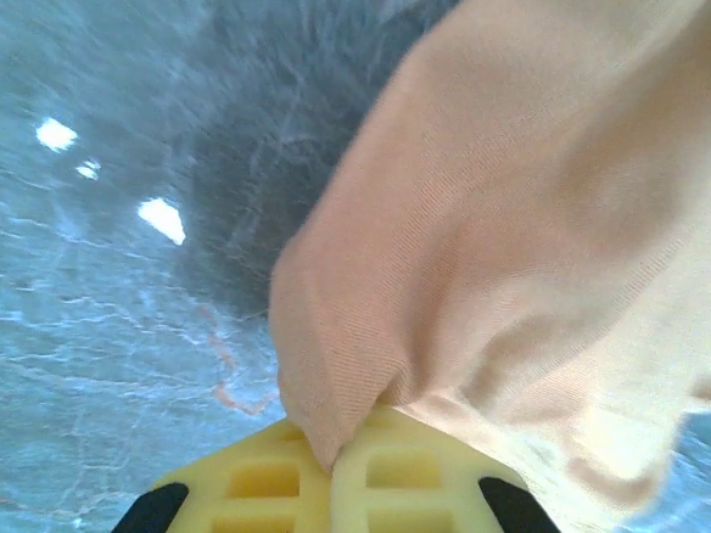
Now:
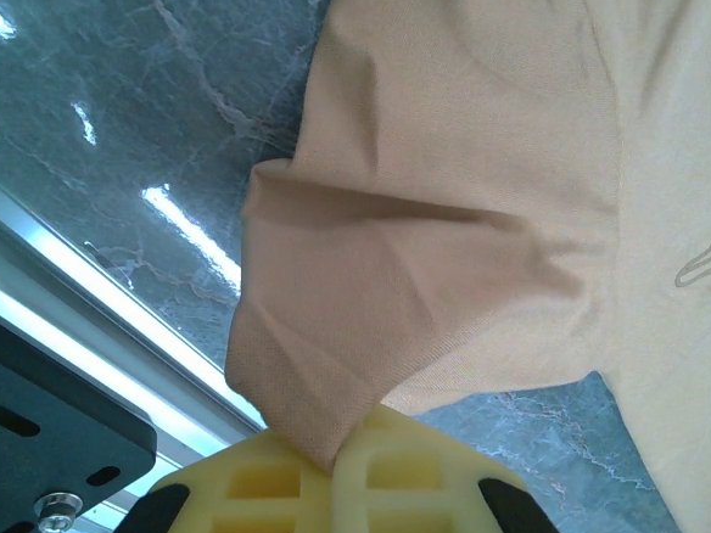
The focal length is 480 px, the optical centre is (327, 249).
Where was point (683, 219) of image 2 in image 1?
[533, 322]
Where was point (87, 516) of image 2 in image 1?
out of view
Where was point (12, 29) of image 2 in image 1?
out of view
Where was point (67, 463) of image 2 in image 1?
out of view
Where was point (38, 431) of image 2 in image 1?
out of view
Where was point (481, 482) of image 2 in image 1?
on the gripper
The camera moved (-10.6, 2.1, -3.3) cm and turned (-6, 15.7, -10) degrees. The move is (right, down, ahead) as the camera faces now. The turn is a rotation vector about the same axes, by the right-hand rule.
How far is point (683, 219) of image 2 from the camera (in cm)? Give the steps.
Match in image 1: (533, 322)
Lens distortion: small
Corrected for the turn = (533, 322) rotated by (6, -15.7, 10) degrees = (379, 289)
Parallax in x = 379 − 683 = -304 px
Pixels from centre = 379 − 327 = 52 px
Depth = (focal length × move right − pixels from centre × move ahead) / parallax = (480 × (-10.6) − 52 × (-3.3)) / (-304) = (-5088 − (-171.6)) / (-304) = -4916.4 / (-304) = 16.2 cm
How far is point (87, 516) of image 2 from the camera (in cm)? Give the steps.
Match in image 1: out of view, so can't triangulate
Estimated depth ≈ 16.8 cm
